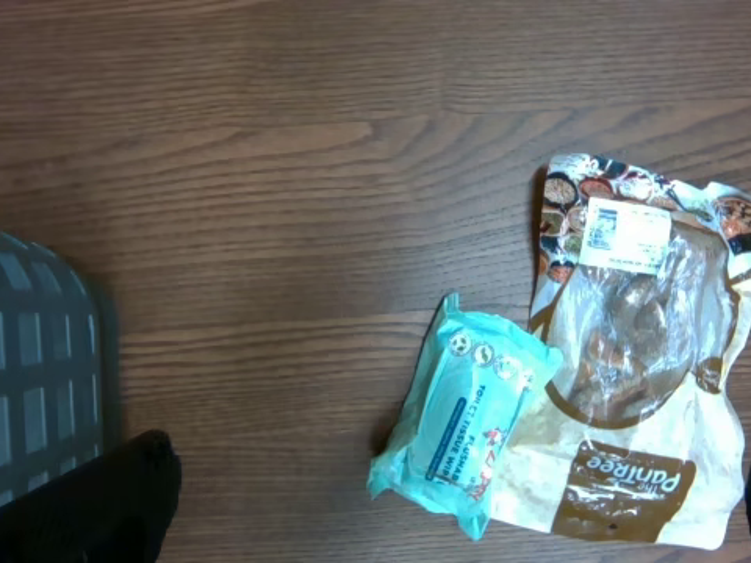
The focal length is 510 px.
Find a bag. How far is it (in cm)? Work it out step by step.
Pixel: (485, 368)
Opposite edges: (422, 505), (506, 321)
Span in pixels = √((506 - 422)² + (505 - 321)²) = 202 px
Actual span ≈ 11.6 cm
Distance from the camera = focal length · actual span / span in pixels = 510 · 11.6 / 202 = 29.3 cm
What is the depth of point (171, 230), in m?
0.317
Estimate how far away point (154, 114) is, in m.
0.320
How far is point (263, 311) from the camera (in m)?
0.316
